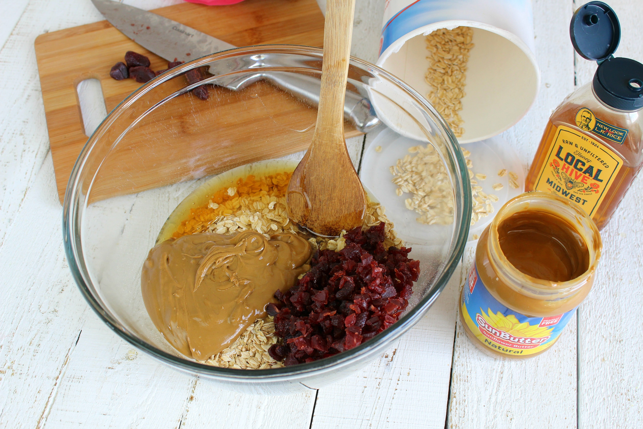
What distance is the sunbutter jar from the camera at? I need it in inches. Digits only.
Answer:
14.9
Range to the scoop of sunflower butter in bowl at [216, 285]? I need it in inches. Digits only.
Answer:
16.6
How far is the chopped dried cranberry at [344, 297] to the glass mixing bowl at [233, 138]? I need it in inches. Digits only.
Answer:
6.7
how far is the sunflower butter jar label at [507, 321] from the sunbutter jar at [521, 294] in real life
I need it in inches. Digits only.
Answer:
1.1
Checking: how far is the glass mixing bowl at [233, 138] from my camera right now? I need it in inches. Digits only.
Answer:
19.9
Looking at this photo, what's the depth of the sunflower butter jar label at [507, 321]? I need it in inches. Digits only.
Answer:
15.7
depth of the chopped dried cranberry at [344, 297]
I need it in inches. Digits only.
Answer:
15.6
